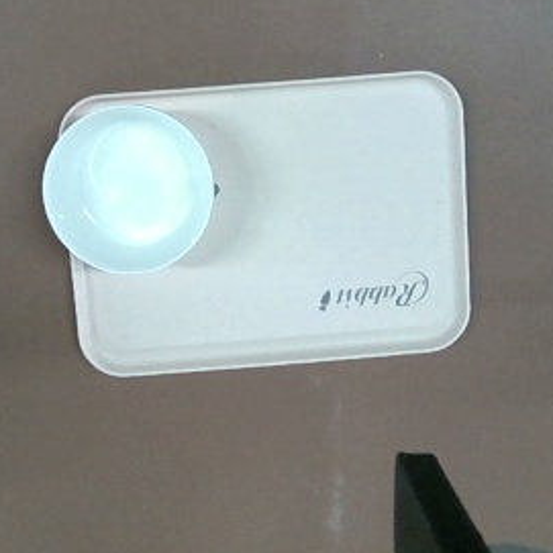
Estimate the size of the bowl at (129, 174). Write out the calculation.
Actual size ≈ 11.9 cm
Opposite edges: (43, 189), (213, 189)
Size in the image = 213 - 43 = 170 px
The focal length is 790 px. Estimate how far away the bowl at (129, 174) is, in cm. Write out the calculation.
Depth = focal length · actual size / size in the image = 790 · 11.9 / 170 = 55.3 cm
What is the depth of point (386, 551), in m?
0.647
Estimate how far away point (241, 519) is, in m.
0.642
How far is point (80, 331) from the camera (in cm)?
61.9
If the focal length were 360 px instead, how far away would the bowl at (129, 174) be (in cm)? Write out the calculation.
Depth = focal length · actual size / size in the image = 360 · 11.9 / 170 = 25.2 cm
